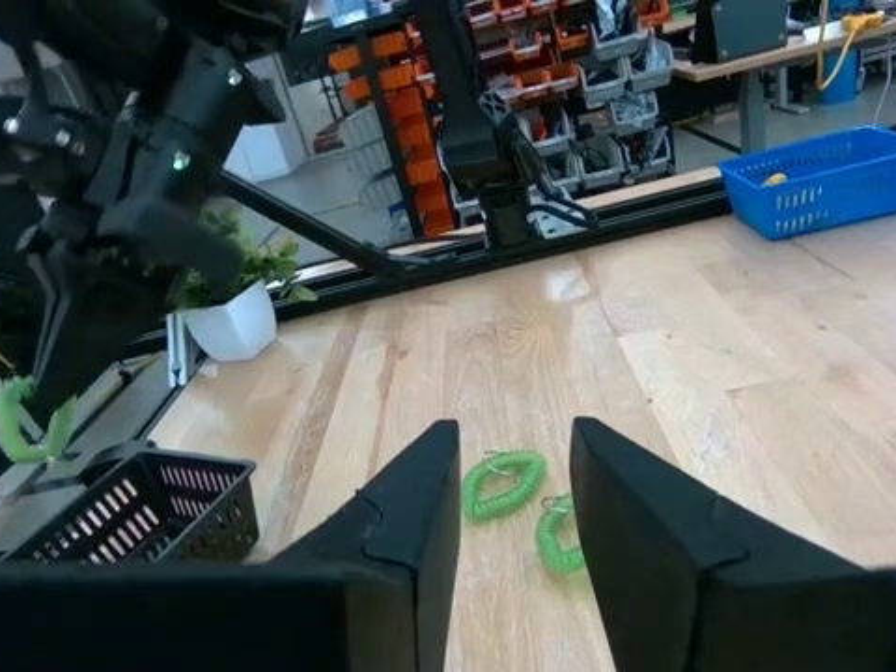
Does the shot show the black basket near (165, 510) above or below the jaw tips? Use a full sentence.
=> In the shot, the black basket near (165, 510) is below the jaw tips.
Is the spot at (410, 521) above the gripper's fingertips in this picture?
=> No.
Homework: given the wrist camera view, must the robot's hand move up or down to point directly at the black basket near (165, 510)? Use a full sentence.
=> To point right at the black basket, the image-frame shift for the gripper is down.
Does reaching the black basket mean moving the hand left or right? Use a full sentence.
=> To reach the black basket, the hand has to go left.
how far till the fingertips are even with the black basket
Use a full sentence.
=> The approach-axis offset between the TCP and the black basket is 0.243 meters.
